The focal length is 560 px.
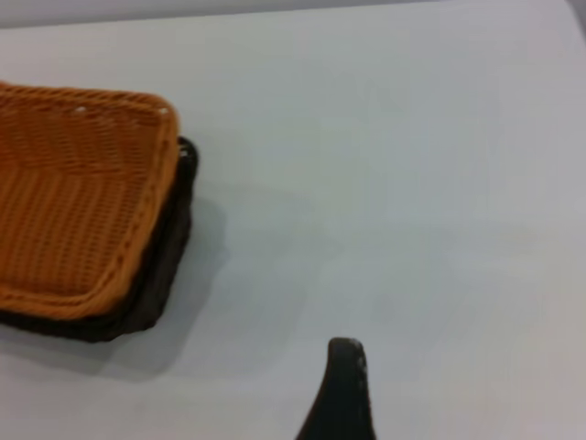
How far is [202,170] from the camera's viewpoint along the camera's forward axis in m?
0.601

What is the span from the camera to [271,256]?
53.7cm

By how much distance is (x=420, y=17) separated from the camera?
69.7 cm

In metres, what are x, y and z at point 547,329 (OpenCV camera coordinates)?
(0.218, 0.088, 0.473)

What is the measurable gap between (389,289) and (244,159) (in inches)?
8.43

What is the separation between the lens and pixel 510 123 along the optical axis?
23.41 inches

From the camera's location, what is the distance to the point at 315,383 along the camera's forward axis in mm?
468

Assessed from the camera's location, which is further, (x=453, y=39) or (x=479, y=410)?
(x=453, y=39)

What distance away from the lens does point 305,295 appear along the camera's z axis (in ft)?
1.678

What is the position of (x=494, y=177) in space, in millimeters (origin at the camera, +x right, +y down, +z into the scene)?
(206, -48, 560)

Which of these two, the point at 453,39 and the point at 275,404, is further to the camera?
the point at 453,39

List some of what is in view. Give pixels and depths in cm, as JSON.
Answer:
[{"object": "baskets", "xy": [73, 220], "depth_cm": 51.4}]

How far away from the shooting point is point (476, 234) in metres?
0.527

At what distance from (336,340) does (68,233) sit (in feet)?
0.852

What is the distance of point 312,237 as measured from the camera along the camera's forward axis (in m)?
0.543

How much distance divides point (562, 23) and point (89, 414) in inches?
26.21

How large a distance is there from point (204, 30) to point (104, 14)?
141 mm
